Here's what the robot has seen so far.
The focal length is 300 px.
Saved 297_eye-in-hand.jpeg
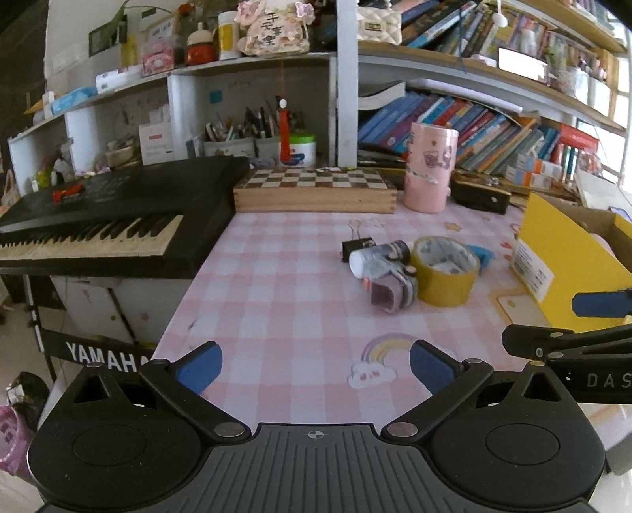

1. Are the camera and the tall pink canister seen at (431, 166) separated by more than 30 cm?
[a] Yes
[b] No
a
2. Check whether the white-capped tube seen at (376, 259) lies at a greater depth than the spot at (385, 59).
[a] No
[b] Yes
a
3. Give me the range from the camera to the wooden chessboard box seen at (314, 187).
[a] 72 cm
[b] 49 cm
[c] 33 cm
b
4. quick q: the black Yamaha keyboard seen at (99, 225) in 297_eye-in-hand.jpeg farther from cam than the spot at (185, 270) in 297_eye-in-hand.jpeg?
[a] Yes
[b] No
a
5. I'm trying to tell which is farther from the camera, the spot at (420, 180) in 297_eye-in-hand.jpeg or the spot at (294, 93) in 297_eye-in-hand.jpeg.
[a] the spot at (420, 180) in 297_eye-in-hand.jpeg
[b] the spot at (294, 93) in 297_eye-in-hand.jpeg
b
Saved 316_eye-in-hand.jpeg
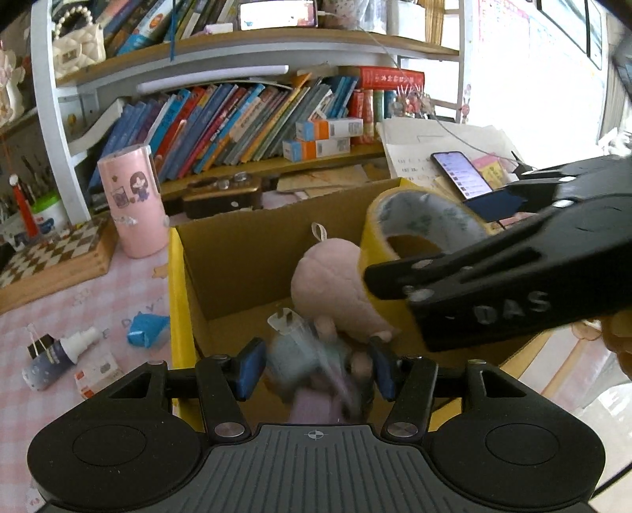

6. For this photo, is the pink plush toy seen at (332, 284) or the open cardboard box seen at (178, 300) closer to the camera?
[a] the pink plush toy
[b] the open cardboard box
b
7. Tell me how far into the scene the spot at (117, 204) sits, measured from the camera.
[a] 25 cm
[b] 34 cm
b
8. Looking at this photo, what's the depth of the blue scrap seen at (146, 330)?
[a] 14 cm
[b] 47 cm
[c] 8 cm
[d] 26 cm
d
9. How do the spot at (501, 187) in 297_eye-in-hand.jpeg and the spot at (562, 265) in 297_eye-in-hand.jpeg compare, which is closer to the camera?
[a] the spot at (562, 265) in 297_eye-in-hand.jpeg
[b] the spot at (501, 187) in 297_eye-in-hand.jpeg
a
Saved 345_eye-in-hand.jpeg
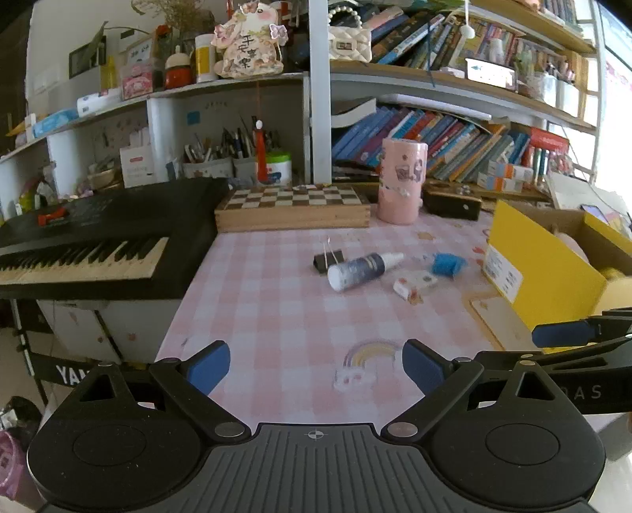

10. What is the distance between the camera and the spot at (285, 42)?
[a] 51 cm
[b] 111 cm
a
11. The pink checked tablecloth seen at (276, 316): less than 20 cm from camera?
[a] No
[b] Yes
a
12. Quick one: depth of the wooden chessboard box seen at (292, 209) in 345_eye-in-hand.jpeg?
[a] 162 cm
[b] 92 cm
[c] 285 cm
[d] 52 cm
d
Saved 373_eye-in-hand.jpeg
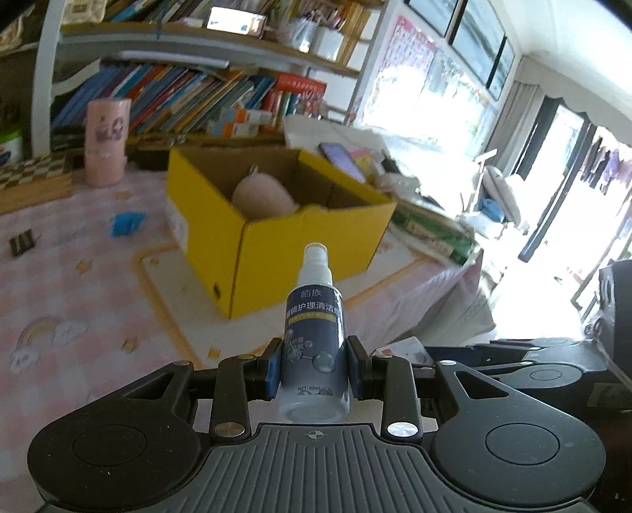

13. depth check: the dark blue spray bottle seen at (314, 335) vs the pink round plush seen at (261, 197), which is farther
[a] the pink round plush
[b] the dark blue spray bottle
a
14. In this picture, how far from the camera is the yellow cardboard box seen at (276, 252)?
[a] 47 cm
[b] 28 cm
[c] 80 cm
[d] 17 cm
b
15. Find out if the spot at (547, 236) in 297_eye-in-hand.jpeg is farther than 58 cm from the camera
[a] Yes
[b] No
b
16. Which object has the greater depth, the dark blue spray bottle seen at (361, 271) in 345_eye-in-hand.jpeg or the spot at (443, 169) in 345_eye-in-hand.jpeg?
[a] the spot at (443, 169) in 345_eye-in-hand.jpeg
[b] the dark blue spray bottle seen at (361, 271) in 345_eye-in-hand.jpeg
a
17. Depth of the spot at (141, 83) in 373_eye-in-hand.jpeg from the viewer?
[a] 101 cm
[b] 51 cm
b
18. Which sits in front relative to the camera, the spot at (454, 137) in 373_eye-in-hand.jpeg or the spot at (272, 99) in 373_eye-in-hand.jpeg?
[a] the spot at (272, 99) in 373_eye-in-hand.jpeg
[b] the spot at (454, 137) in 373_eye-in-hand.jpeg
a
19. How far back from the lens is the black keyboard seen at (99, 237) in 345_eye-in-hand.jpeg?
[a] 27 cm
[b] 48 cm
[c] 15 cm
b
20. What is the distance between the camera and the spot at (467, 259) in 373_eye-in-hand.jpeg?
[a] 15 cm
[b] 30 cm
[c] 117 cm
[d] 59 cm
d
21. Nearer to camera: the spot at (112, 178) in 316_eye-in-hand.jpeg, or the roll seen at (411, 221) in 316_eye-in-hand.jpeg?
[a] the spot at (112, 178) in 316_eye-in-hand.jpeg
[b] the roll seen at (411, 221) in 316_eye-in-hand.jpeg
b
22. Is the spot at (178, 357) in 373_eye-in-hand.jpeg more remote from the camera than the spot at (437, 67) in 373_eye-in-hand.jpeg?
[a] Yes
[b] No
b
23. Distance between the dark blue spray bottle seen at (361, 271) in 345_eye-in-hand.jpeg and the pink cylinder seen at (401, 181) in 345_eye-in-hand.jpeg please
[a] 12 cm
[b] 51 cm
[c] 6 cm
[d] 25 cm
d
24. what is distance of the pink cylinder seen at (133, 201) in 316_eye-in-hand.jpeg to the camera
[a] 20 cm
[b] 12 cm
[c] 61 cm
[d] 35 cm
d
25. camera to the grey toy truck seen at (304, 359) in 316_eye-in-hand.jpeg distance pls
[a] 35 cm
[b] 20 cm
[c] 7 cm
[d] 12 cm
d
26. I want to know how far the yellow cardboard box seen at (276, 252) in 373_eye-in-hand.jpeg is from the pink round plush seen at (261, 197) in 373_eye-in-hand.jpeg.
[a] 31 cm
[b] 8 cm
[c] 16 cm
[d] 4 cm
c
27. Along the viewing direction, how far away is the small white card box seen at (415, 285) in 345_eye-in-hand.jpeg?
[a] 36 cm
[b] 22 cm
a
